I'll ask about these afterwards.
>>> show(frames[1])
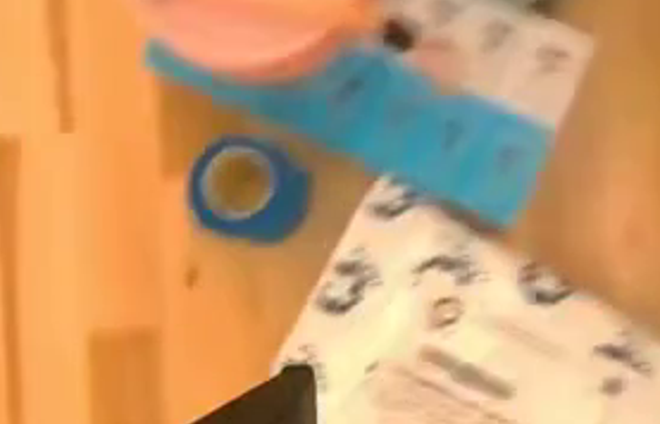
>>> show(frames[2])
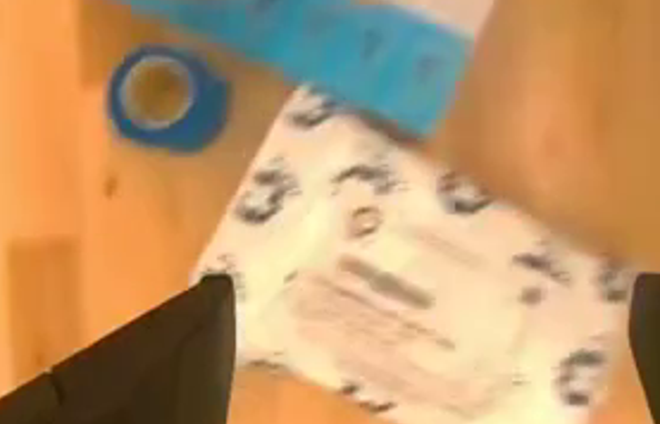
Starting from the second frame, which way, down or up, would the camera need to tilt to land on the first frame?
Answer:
up
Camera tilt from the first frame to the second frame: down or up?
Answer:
down
